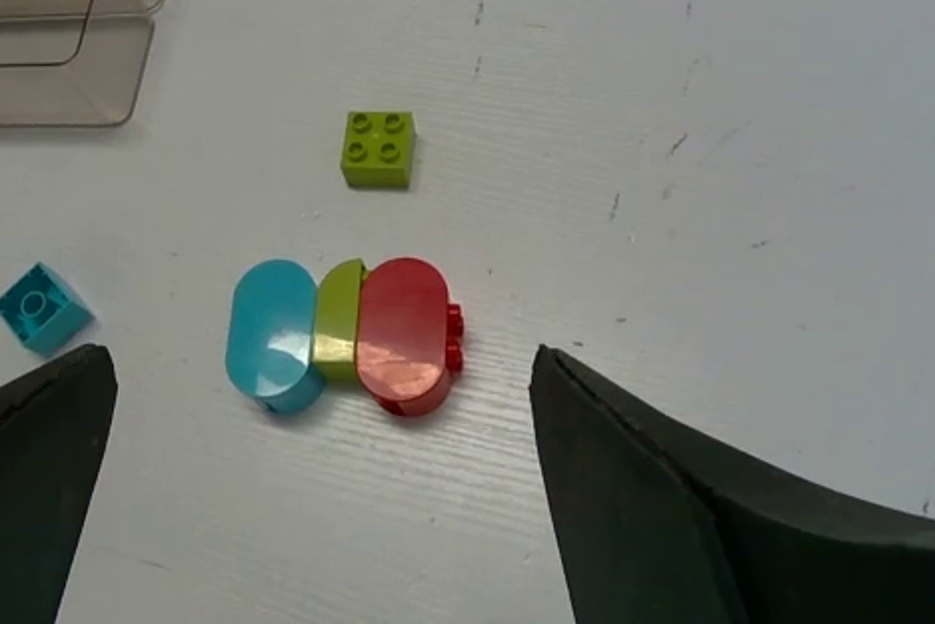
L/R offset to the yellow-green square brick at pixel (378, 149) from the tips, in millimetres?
Right 17 millimetres
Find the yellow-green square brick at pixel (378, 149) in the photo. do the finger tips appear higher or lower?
Lower
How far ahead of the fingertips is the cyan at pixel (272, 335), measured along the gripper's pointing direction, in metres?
0.114 metres
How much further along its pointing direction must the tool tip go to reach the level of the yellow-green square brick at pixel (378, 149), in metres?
0.203 metres
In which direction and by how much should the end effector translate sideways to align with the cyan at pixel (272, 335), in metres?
Left 0.030 metres
